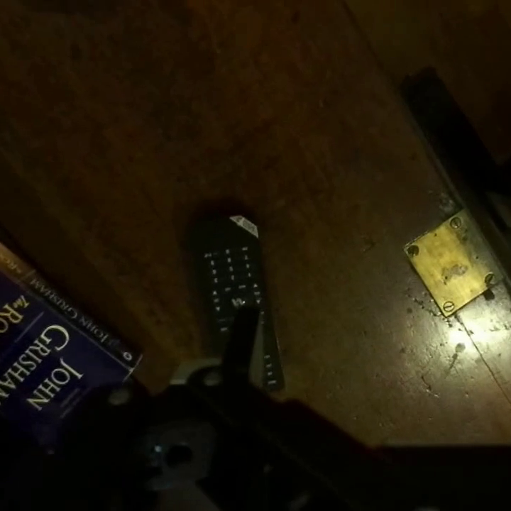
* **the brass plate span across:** 6.6 cm
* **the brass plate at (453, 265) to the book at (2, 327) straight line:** 38.4 cm
